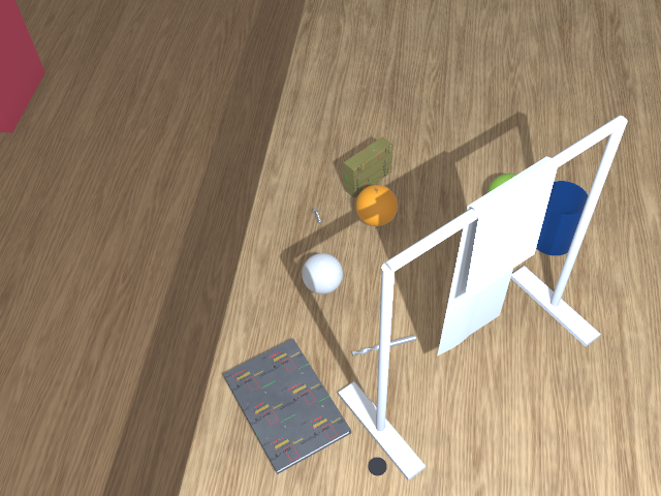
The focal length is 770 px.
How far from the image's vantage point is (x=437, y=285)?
123.5 cm

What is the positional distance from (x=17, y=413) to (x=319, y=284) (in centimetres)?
102.0

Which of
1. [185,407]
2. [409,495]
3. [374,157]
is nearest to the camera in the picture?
[409,495]

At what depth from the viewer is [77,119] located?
7.969 ft

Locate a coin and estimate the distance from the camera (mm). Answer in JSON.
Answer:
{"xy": [377, 466], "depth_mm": 1055}

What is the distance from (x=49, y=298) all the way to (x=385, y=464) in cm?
127.2

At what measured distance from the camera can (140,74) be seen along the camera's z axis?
2.550 m

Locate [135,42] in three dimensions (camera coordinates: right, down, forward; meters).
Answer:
(-0.674, -0.710, 2.653)

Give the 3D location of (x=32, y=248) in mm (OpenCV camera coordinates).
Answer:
(-826, 1, 2119)

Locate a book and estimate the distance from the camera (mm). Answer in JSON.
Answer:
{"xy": [286, 405], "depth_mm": 1103}

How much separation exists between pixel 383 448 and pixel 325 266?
0.951ft

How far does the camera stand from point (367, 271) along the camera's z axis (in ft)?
4.121

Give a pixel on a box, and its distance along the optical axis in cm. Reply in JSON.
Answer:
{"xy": [368, 166], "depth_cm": 131.9}

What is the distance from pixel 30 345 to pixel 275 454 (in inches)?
43.55

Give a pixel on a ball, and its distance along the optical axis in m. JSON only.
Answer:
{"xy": [322, 273], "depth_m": 1.184}

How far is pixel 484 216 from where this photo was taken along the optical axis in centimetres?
81.3

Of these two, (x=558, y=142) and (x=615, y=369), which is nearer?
(x=615, y=369)

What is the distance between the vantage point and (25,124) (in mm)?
2423

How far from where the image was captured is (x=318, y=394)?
1.113m

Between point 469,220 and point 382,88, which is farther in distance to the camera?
point 382,88

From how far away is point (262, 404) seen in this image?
1106 millimetres
